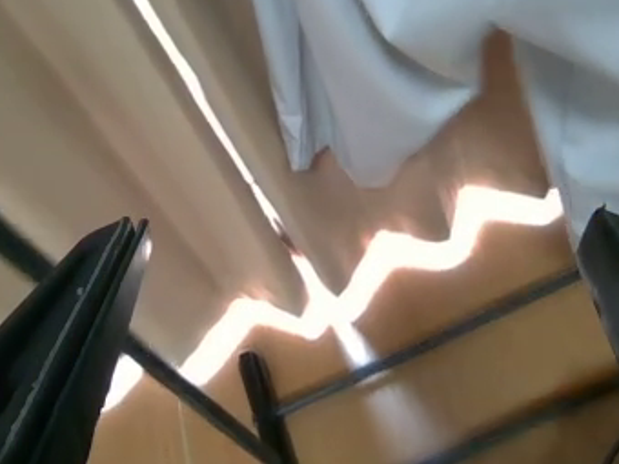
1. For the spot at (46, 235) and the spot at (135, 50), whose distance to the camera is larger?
the spot at (46, 235)
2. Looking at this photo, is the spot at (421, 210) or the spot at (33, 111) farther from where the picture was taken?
the spot at (421, 210)
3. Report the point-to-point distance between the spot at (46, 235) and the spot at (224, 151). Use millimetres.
234mm
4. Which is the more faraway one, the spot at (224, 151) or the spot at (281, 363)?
the spot at (281, 363)
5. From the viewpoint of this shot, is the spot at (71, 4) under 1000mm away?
yep
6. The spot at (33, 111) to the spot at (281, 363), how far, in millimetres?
520mm
